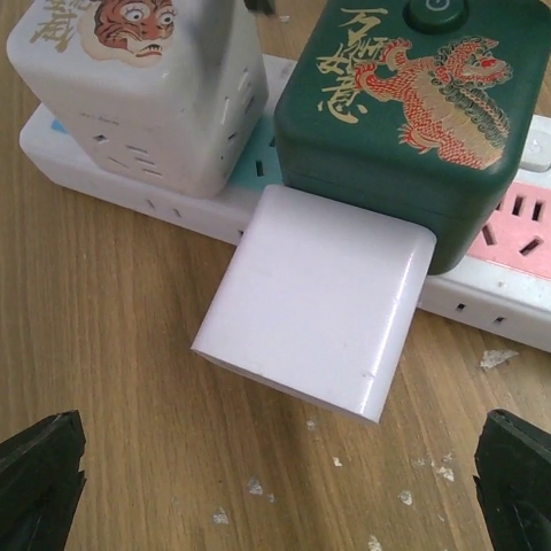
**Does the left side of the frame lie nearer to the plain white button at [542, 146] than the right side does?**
no

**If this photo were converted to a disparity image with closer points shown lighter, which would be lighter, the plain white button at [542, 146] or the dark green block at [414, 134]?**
the dark green block

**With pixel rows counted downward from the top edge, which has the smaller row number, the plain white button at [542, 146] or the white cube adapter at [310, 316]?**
the plain white button

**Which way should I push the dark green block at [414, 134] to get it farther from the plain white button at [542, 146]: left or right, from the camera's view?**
left

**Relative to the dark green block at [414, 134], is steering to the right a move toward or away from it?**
toward

